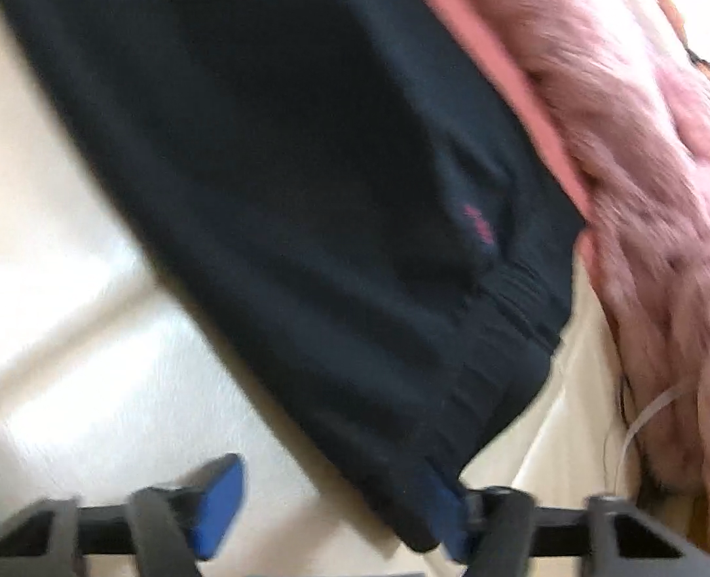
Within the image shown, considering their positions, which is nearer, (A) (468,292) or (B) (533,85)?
(A) (468,292)

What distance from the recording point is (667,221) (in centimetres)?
45.2

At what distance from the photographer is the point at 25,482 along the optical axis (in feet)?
0.427

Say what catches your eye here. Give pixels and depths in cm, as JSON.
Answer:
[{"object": "waistband", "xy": [498, 328], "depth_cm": 29.6}]

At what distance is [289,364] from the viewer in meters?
0.202

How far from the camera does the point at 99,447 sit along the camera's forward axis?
0.151m

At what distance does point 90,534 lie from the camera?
74 mm

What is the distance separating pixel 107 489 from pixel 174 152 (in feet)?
0.459

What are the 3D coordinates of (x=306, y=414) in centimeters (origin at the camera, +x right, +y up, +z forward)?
(-2.0, -5.3, 20.3)

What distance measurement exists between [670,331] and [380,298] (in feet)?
1.170

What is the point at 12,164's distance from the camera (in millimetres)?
155

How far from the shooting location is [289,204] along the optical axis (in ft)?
0.746

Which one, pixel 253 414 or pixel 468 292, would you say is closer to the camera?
pixel 253 414

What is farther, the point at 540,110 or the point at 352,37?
the point at 540,110

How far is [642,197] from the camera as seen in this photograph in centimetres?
46.4

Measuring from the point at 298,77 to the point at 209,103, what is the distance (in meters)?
0.054

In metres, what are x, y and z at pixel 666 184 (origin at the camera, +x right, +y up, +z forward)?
(0.336, 0.124, 0.453)

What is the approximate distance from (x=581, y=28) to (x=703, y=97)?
1438 mm
